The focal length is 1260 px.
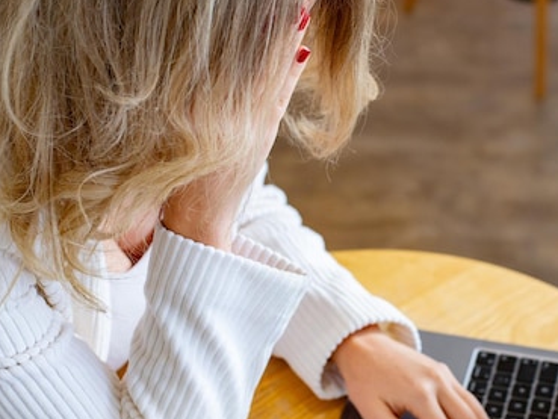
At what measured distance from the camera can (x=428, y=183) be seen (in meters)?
2.55

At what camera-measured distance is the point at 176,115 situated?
0.87 metres

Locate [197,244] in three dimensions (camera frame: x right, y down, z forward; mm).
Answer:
(-62, 27, 966)

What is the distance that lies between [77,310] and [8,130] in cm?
25

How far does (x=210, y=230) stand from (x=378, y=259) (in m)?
0.37

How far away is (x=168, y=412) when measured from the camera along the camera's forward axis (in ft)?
3.22

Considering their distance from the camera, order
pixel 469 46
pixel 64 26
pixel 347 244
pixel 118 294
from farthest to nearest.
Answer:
pixel 469 46, pixel 347 244, pixel 118 294, pixel 64 26

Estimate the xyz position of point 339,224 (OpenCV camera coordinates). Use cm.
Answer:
(12, 3, 245)

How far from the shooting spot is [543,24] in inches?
107

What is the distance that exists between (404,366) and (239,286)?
0.65ft

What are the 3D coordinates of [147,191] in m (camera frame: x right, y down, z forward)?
(-0.09, -0.01, 0.90)

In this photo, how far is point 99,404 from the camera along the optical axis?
965mm

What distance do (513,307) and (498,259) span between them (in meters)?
1.11

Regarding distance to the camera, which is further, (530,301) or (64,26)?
(530,301)

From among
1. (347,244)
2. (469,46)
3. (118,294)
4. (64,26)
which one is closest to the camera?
(64,26)

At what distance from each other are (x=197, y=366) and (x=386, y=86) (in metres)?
1.97

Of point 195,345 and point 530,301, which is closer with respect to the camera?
point 195,345

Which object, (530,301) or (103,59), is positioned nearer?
(103,59)

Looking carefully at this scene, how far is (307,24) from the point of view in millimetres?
942

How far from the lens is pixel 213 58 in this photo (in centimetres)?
86

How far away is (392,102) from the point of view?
2812 mm

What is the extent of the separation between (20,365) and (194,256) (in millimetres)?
151

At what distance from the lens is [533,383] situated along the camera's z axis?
1127 mm
